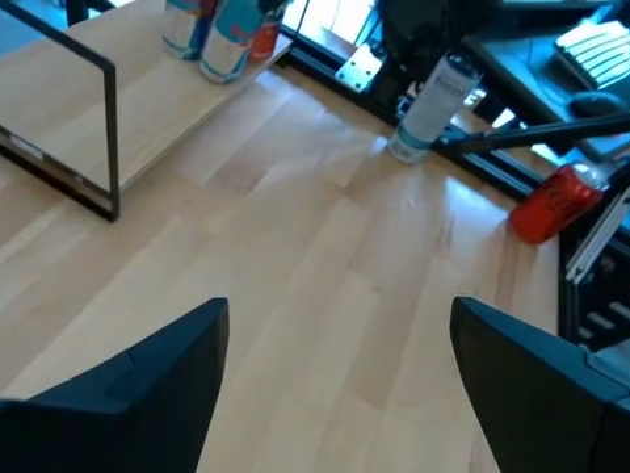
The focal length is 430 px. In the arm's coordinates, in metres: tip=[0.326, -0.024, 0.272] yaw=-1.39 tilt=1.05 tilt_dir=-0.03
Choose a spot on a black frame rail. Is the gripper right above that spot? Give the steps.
Black frame rail: at (96, 197)
Spot straight below the gripper: below the image
Error right in the image ≈ -0.123 m
Error up in the image ≈ 0.231 m
Image right, in the arm's axes = (cos(yaw), sin(yaw)) = (cos(-1.39), sin(-1.39)) = (0.180, -0.984)
Image up, in the arm's axes = (-sin(yaw), cos(yaw)) = (0.984, 0.180)
Move = error right * image right + error up * image up = -0.123 * (0.180, -0.984) + 0.231 * (0.984, 0.180) = (0.205, 0.163) m
Goal = tip + move = (0.326, -0.024) + (0.205, 0.163) = (0.531, 0.139) m
Distance to move = sqrt(0.205^2 + 0.163^2) = 0.262 m
Lined up (within 0.02 m)? 0.262 >= 0.02, so no
